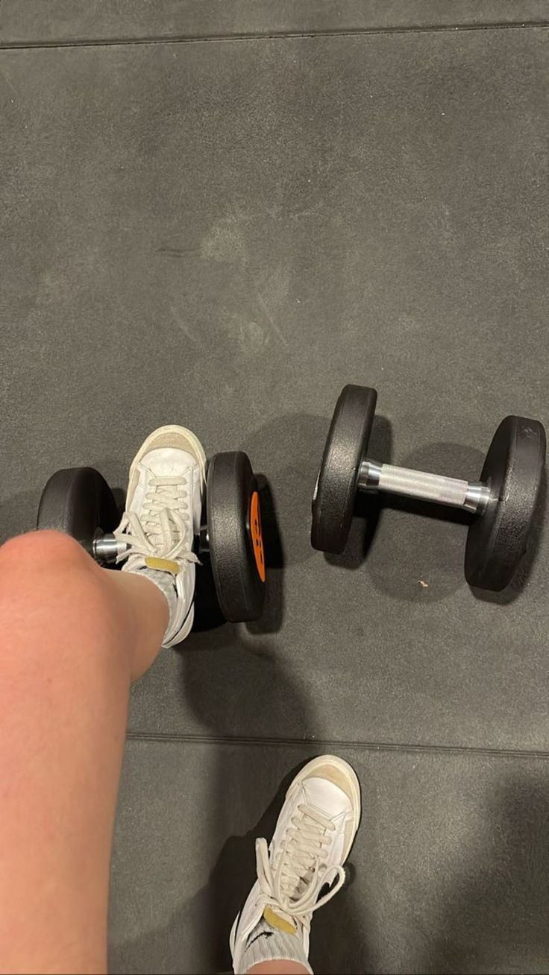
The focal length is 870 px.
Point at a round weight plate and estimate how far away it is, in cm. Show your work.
Pixel: (342, 468)
Edge pixels: (323, 550), (360, 386)
Span in the image = √((360 - 323)² + (550 - 386)²) = 168 px
Actual span ≈ 18.4 cm
Depth = focal length × actual span / span in the image = 870 × 18.4 / 168 = 95.3 cm
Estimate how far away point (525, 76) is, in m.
1.222
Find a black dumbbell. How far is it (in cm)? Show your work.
Pixel: (216, 539)
Edge pixels: (43, 494), (262, 547)
Span in the image = √((262 - 43)² + (547 - 494)²) = 225 px
Actual span ≈ 25.6 cm
Depth = focal length × actual span / span in the image = 870 × 25.6 / 225 = 99.0 cm
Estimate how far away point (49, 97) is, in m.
1.289
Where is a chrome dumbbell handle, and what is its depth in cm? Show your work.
Pixel: (424, 486)
Edge pixels: (359, 472), (489, 499)
Span in the image = √((489 - 359)² + (499 - 472)²) = 133 px
Actual span ≈ 15.2 cm
Depth = focal length × actual span / span in the image = 870 × 15.2 / 133 = 99.4 cm
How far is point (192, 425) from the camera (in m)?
1.165
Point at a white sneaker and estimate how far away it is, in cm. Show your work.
Pixel: (165, 519)
Edge pixels: (165, 426), (167, 645)
Span in the image = √((167 - 165)² + (645 - 426)²) = 219 px
Actual span ≈ 26.4 cm
Depth = focal length × actual span / span in the image = 870 × 26.4 / 219 = 104.9 cm
